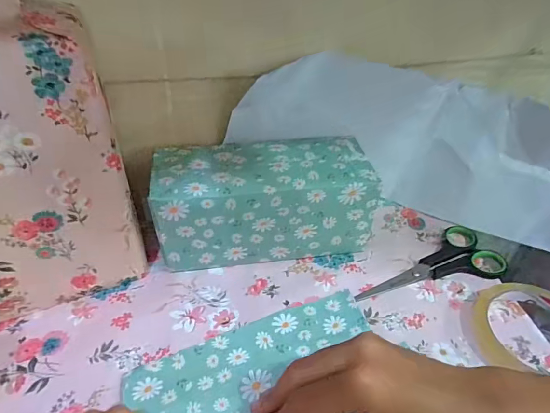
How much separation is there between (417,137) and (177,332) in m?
0.30

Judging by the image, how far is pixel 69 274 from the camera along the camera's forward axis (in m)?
0.31

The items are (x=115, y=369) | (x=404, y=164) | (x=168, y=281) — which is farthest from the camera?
(x=404, y=164)

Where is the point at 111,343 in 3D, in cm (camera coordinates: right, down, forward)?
(-12.4, 10.4, 29.2)

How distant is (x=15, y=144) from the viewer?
233 mm

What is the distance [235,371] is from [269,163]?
6.54 inches

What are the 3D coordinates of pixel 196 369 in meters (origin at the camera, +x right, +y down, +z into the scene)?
(-0.057, 0.118, 0.278)

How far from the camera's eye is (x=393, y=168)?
41.8cm

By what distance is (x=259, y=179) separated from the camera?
0.32 m

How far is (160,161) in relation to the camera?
1.072 ft

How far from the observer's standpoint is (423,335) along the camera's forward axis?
306mm

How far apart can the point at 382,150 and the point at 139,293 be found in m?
0.28

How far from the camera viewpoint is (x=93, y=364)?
279 millimetres

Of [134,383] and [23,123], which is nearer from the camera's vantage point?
[23,123]

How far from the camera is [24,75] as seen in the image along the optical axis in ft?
0.71

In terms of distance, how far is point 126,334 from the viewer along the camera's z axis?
299mm

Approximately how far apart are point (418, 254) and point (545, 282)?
27.0cm

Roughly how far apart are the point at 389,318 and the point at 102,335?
0.749 feet

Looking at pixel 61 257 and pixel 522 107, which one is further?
pixel 522 107

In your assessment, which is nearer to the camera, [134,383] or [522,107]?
[134,383]

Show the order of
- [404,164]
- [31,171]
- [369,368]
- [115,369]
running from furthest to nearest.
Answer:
[404,164] → [115,369] → [31,171] → [369,368]

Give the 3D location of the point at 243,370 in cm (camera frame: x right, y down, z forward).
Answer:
(-2.3, 11.9, 27.9)

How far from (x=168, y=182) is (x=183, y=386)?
152mm
